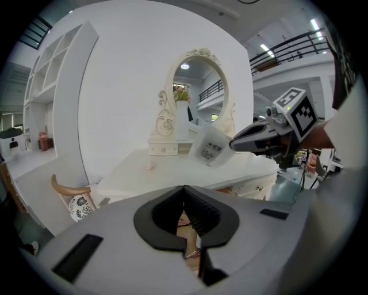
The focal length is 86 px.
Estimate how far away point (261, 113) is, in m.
3.757
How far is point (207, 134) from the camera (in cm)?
19.9
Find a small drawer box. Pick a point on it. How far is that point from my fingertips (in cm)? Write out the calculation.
Where the fingertips would meet: pixel (189, 185), depth ≈ 11.0 cm
Small drawer box: pixel (162, 148), depth ≈ 48.5 cm
Ahead = object depth − fingertip depth = 48.5 − 11.0 = 37.5 cm
Right of the fingertips ≈ -12.4 cm
Down from the fingertips ≈ -3.3 cm
Straight-line distance = √(ahead² + right² + down²) = √(37.5² + (-12.4)² + (-3.3)²) = 39.6 cm
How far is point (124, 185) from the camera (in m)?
0.223
